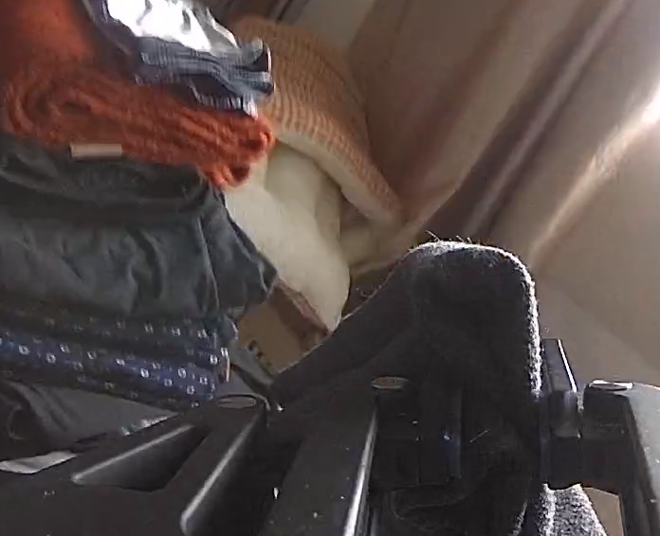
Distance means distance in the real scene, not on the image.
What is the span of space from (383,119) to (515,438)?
4.247 feet

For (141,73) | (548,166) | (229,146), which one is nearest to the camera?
(141,73)

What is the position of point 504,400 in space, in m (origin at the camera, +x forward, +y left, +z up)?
(0.116, -0.029, -0.023)

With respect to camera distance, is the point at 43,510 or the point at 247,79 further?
the point at 247,79

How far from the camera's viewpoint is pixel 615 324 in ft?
3.65

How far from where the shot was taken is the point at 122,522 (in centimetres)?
7.3

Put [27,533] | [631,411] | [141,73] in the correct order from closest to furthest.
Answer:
[27,533], [631,411], [141,73]

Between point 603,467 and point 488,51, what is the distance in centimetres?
110.4

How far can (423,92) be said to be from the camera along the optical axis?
129.4 centimetres

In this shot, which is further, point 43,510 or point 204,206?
point 204,206

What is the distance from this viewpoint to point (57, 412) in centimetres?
35.4

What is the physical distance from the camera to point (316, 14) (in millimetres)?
1581

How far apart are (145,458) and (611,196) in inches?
44.67

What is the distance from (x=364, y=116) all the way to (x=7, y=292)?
1.09 metres

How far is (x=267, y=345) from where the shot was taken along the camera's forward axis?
3.867ft

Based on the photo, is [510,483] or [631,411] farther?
[510,483]

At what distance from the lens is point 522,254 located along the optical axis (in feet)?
3.54

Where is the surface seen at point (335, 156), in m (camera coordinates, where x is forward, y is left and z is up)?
(1.142, -0.007, 0.178)

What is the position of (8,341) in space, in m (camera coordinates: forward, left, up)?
(0.350, 0.173, -0.042)

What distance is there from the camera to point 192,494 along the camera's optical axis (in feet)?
0.26

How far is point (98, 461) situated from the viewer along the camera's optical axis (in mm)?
87

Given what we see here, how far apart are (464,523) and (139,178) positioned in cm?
34.2

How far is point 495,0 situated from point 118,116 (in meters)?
0.96
